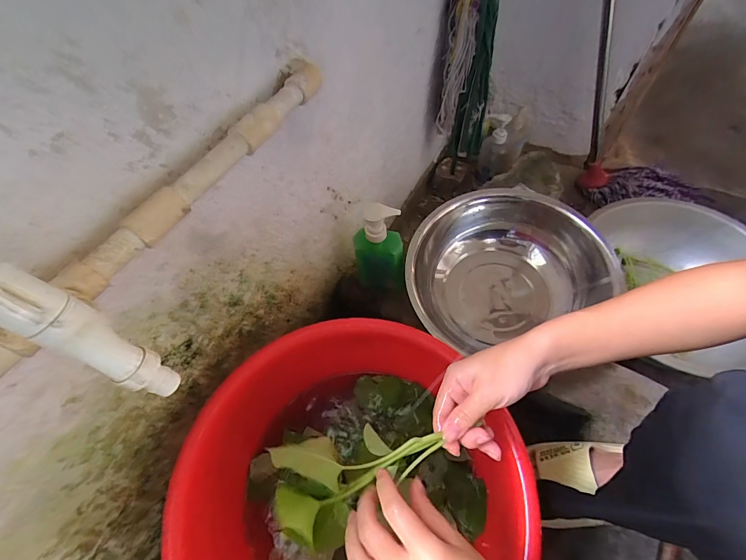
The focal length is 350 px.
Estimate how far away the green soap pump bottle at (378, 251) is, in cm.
61.5
